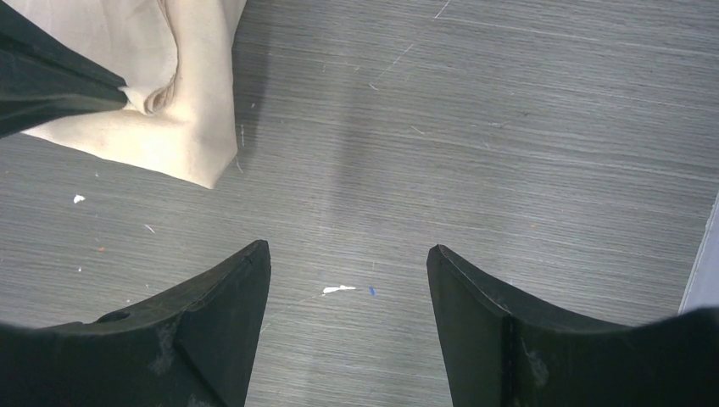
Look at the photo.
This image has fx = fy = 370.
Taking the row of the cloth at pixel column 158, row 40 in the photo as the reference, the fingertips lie below it.
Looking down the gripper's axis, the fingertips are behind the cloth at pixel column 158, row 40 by 12.3 centimetres.
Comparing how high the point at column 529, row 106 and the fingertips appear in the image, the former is higher.
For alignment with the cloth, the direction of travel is left.
